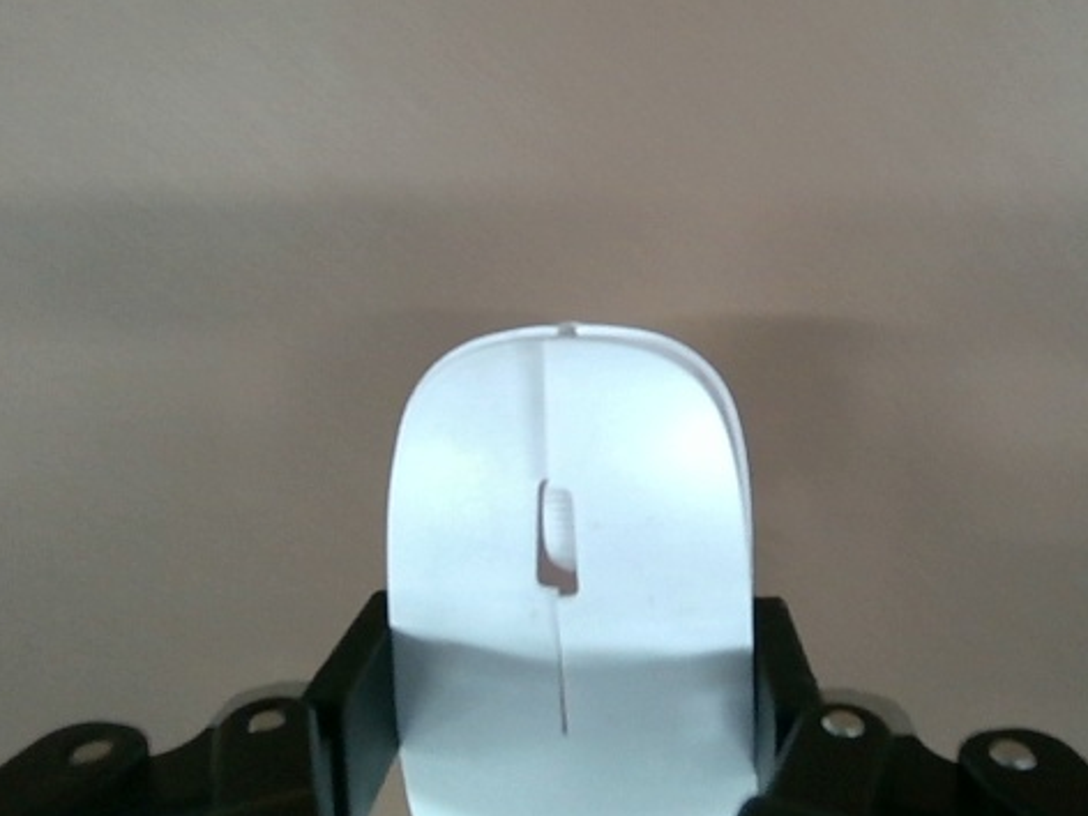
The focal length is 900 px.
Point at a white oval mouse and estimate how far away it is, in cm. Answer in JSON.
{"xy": [568, 517], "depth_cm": 12.8}
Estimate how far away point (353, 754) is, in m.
0.12
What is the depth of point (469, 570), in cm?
13.1
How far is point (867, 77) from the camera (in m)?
0.18
